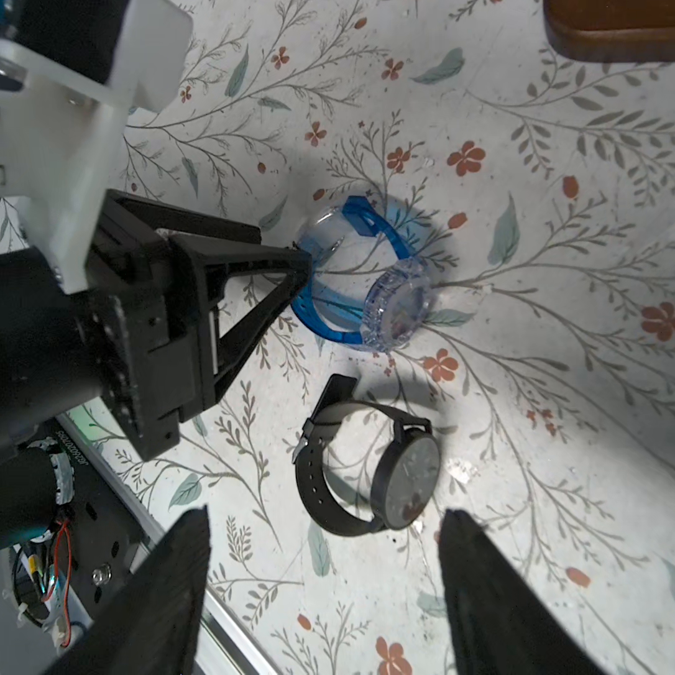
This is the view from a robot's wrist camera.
With respect to the gripper tips, the lateral displacement of the black watch at pixel (404, 479) is 1.2 in right.
In the pointing direction, the distance still to close between the jaws and the black watch at pixel (404, 479) is 2.4 in.
